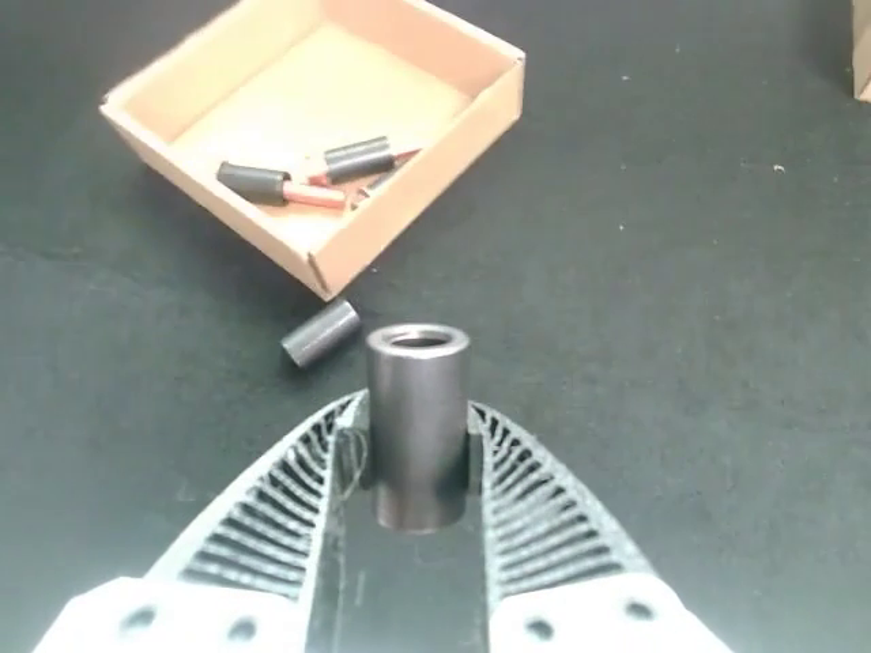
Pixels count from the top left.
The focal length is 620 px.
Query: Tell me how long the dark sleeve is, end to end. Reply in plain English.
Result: The real-world length of the dark sleeve comes to approximately 4.0 cm.
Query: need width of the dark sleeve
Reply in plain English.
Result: The dark sleeve has a width of 1.8 cm.
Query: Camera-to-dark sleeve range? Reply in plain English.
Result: From the viewpoint of this photo, the dark sleeve is 11.0 cm away.
